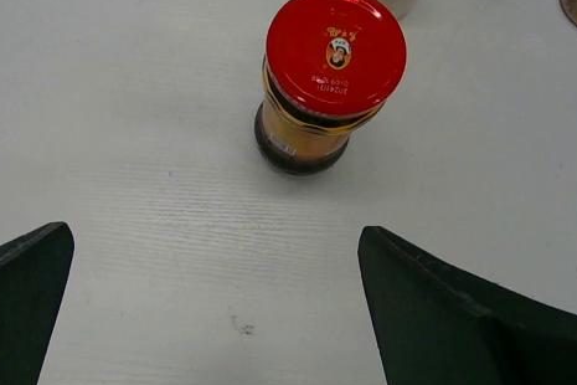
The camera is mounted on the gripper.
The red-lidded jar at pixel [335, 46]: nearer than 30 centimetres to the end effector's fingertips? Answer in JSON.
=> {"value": true}
